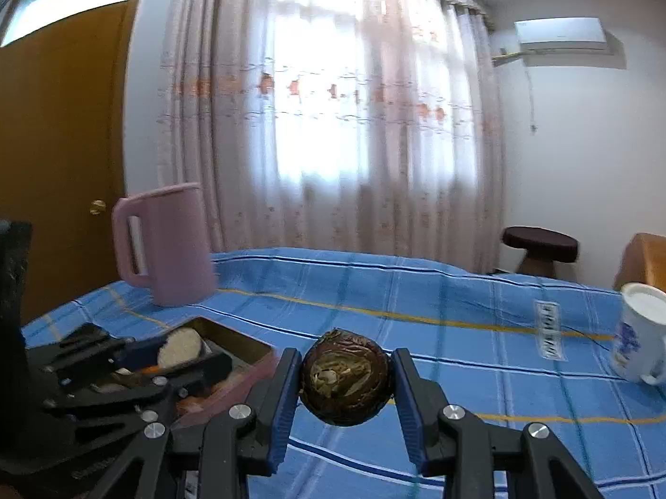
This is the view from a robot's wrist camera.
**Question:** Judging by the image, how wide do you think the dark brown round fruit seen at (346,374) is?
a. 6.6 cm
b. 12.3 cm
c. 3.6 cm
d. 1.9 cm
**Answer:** c

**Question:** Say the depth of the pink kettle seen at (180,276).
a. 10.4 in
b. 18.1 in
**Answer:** b

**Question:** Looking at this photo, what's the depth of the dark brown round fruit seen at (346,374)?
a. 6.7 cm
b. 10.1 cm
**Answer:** b

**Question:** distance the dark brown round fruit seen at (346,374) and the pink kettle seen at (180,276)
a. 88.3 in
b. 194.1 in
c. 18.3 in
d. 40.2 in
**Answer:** c

